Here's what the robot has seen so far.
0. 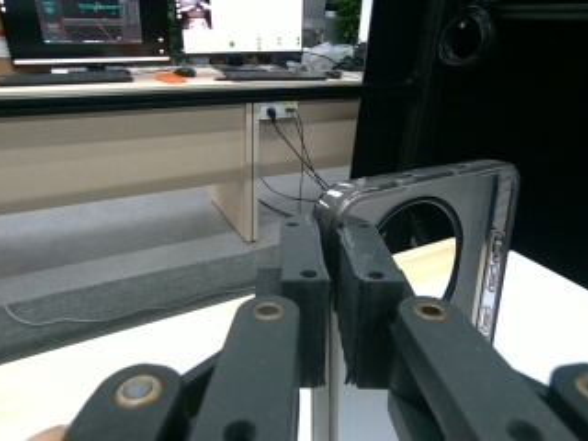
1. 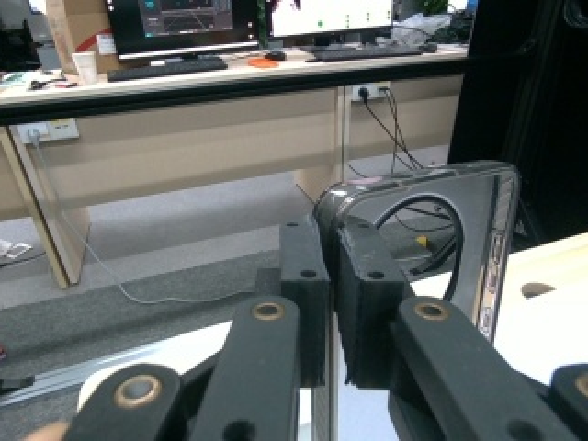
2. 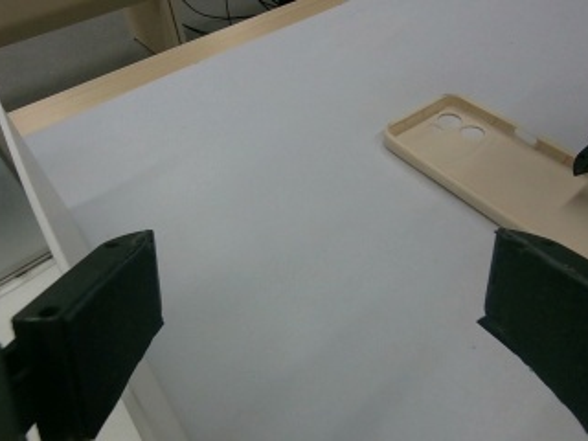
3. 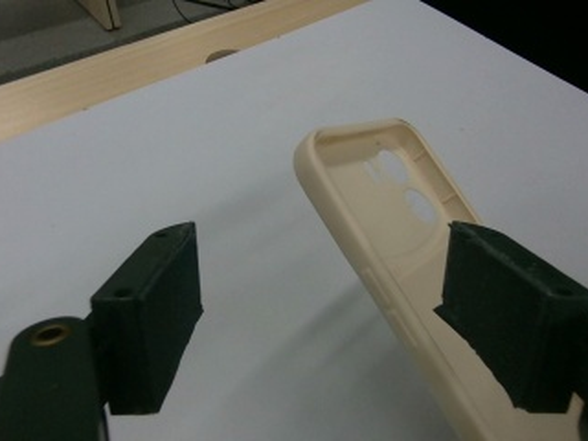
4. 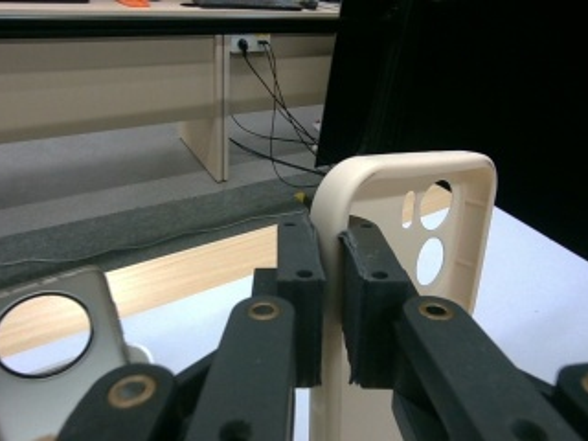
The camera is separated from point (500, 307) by 46.4 cm.
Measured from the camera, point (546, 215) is 113.0 cm away.
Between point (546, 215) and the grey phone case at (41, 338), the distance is 122.7 cm.
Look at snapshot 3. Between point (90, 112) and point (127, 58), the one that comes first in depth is point (90, 112).
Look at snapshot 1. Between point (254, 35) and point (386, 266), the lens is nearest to point (386, 266).
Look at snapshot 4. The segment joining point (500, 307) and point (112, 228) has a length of 144.5 cm.
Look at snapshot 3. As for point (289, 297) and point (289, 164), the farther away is point (289, 164).
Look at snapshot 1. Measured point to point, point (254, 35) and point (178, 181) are 72.3 cm apart.
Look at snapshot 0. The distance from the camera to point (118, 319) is 142.1 cm.
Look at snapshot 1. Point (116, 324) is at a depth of 140.4 cm.
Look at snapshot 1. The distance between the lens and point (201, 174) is 159.0 cm.
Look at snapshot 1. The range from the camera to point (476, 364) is 5.8 cm.
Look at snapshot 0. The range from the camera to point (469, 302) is 17.8 cm.
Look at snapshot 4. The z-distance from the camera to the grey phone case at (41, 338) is 38.7 cm.
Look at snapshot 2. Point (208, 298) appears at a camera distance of 21.5 cm.
